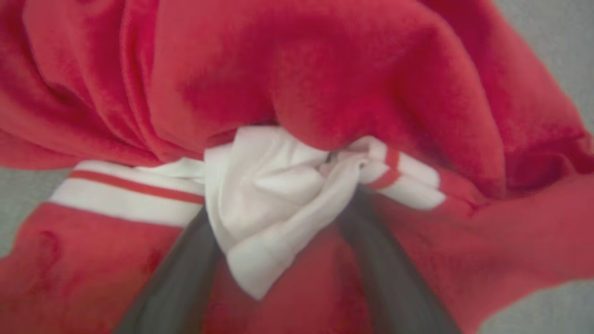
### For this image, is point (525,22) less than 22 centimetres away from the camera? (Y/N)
Y

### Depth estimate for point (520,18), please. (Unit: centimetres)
9.8 centimetres

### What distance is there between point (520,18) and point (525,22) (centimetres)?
0.3 centimetres

